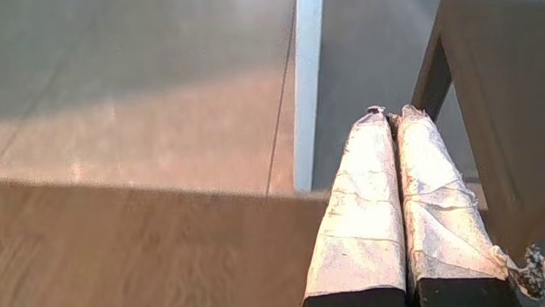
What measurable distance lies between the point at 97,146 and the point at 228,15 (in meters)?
0.664

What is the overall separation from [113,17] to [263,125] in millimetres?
683

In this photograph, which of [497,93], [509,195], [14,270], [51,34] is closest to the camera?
[509,195]

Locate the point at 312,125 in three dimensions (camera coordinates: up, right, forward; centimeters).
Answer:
(5.7, 8.3, 95.8)

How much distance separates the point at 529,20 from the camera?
54.7 cm

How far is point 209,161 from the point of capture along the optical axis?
47.10 inches

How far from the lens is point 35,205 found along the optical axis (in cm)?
111.5

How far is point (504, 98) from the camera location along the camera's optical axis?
452 mm

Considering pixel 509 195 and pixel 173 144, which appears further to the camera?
pixel 173 144

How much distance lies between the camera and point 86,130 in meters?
1.266

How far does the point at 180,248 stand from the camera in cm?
103.1

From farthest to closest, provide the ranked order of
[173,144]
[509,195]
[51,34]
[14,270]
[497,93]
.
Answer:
[51,34], [173,144], [14,270], [497,93], [509,195]

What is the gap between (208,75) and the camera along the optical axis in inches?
56.14

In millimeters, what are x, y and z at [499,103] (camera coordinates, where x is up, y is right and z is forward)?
(50, 228, 447)

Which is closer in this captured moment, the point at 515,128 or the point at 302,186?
the point at 515,128

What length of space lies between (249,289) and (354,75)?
741 mm

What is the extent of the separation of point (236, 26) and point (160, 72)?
325mm

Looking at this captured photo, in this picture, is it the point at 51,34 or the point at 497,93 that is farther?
the point at 51,34

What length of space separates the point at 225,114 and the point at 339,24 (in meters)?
0.564

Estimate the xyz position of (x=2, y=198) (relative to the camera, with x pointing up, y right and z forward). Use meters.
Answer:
(-0.097, -0.577, 1.130)

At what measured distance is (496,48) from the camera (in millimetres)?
510

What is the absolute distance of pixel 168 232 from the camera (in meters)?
1.059

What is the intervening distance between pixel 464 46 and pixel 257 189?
69.7 centimetres
